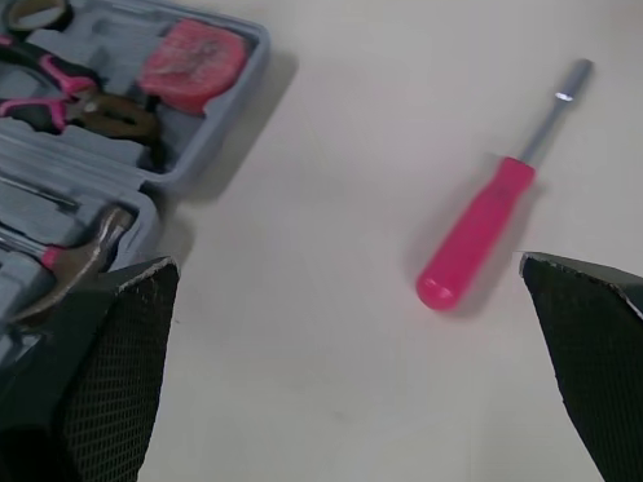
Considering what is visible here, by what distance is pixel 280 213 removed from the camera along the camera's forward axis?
26.3cm

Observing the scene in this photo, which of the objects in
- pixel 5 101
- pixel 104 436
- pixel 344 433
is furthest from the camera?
pixel 5 101

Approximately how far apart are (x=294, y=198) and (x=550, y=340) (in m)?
0.19

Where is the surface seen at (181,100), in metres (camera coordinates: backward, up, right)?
(-0.282, 0.079, -0.079)

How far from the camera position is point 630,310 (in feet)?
0.23

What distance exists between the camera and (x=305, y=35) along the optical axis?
32.3 centimetres

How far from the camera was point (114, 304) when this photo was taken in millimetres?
71

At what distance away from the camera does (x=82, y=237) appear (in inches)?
10.04

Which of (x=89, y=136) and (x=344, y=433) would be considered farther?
(x=89, y=136)

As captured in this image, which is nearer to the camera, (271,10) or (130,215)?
(130,215)

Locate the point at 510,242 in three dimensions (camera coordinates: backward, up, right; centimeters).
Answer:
(-24.8, -0.1, 9.1)

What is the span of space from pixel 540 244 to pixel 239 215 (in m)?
0.15

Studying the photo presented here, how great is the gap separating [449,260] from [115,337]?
18.3 cm

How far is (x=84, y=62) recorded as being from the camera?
0.31 metres

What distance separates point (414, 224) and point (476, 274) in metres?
0.04

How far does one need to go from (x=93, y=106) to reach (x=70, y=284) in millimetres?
112

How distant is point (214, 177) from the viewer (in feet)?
0.90

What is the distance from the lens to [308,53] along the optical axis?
0.32 metres

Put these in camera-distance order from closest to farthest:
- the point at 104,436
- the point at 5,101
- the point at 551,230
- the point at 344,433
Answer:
the point at 104,436, the point at 344,433, the point at 551,230, the point at 5,101

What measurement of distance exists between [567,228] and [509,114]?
0.07 metres

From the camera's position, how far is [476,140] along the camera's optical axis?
278 mm

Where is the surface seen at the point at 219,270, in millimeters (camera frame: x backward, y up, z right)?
(-251, -15, -51)
